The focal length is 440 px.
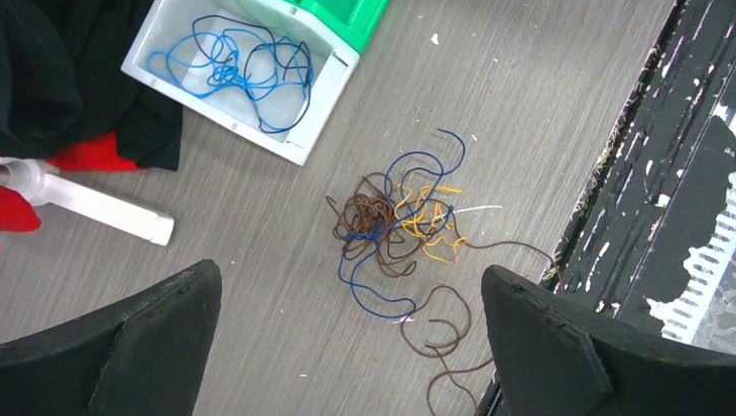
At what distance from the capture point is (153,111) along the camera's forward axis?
0.446 m

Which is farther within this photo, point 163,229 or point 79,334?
point 163,229

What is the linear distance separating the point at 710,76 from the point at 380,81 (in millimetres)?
305

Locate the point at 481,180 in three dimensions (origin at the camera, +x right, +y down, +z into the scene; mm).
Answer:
(111, -26, 430)

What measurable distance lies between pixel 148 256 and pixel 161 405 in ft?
1.353

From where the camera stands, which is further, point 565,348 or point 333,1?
point 333,1

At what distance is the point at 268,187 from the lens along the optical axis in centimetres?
45.3

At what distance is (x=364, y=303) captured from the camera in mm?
438

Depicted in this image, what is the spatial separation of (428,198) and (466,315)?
120 mm

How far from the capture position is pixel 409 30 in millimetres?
442

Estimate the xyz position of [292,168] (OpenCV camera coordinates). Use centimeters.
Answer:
(-7.8, -4.1, 45.1)

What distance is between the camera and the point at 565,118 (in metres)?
0.422

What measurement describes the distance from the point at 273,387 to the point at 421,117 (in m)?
0.316

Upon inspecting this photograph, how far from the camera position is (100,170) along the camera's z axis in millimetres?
469

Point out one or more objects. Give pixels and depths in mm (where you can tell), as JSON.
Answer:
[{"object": "grey wood-grain bench", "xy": [232, 304], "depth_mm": 454}, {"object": "tangled thin cables", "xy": [389, 225]}, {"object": "white plastic bin", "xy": [278, 145], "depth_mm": 397}]

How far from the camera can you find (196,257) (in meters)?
0.460

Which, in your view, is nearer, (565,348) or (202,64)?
(565,348)

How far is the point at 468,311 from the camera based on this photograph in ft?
1.392
